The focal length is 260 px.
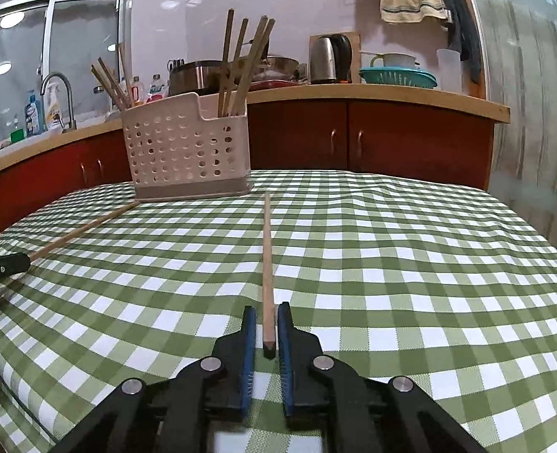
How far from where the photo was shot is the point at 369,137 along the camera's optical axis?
58.8cm

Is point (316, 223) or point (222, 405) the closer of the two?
point (222, 405)

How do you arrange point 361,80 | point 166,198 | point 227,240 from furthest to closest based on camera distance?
point 361,80 → point 166,198 → point 227,240

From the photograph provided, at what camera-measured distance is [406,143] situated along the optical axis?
542 millimetres

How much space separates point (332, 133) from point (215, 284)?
58.3 cm

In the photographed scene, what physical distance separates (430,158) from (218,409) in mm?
637

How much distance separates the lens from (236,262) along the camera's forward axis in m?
0.184

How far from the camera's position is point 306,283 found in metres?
0.156

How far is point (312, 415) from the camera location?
0.206 ft

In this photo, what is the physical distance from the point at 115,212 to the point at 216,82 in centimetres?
95.9

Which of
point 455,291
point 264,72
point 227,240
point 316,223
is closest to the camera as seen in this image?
point 455,291

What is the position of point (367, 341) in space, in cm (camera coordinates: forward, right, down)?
(10.9, 4.3, 5.4)

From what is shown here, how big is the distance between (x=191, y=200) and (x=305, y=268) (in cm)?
22.1

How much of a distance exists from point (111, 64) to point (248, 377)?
1907mm

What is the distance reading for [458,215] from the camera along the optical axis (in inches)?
10.28

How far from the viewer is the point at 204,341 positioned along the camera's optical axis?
0.114m

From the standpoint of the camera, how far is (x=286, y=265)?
0.177m

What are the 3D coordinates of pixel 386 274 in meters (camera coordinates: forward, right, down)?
(0.161, 0.073, 0.031)

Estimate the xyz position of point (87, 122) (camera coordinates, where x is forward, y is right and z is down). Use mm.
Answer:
(1057, -1045, -615)

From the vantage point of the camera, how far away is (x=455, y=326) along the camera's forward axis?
0.110 m

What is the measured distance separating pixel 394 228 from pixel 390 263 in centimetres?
6.8

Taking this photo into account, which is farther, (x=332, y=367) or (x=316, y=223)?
(x=316, y=223)

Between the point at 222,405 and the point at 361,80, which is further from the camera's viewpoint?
the point at 361,80
